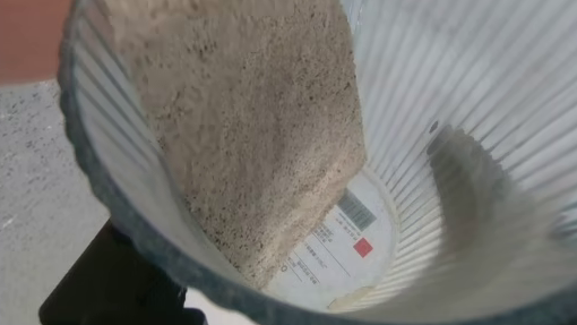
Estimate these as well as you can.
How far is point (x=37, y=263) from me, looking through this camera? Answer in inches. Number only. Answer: 15.7
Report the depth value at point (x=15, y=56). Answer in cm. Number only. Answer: 9.5
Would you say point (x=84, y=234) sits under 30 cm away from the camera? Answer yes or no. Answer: No
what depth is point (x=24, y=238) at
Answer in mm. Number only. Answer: 329
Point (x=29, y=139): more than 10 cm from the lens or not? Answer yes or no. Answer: Yes
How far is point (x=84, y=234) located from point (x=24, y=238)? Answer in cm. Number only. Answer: 13.3
